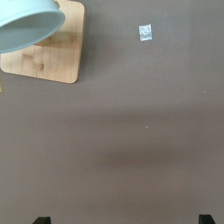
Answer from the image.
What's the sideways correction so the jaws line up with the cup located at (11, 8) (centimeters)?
Left by 11 centimetres.
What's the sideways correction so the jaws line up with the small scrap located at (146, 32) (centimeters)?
Right by 2 centimetres.
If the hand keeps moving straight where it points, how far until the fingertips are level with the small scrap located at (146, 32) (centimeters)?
36 centimetres.
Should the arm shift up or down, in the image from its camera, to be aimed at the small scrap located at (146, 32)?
Up.
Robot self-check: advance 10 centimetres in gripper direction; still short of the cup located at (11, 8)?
Nope.
